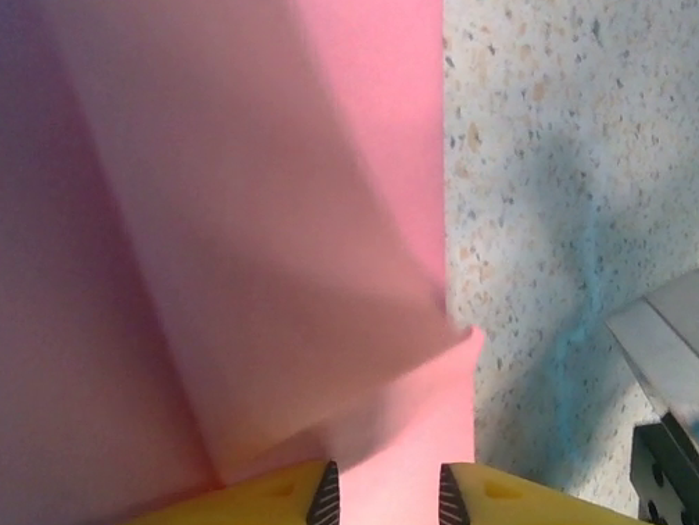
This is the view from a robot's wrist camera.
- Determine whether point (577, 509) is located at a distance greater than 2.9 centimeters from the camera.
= yes
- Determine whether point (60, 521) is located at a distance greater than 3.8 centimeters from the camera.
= yes
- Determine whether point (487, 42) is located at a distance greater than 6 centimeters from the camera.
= yes
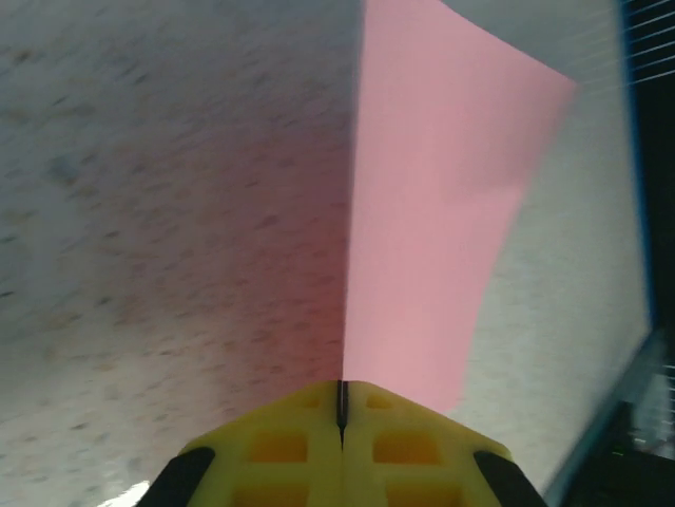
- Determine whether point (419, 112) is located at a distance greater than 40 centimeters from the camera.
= no
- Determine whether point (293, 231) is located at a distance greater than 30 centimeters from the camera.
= no
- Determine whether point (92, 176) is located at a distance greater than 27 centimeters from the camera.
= no
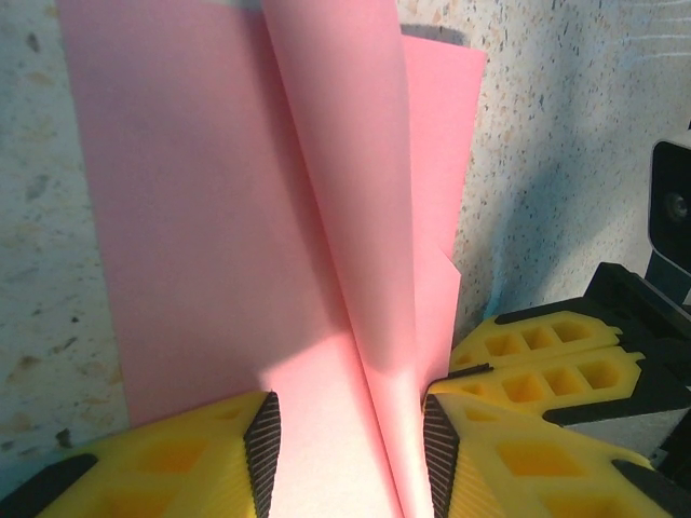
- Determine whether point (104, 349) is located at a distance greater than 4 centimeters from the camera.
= yes
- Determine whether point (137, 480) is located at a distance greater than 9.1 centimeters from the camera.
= no
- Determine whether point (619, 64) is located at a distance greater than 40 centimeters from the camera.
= no
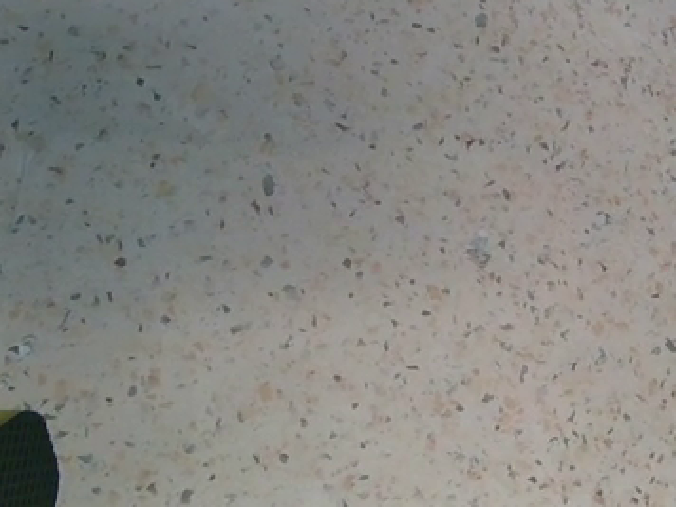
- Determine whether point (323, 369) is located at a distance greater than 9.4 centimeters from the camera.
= yes
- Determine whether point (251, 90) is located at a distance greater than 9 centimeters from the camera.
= yes
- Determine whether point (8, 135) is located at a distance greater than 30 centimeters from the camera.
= no
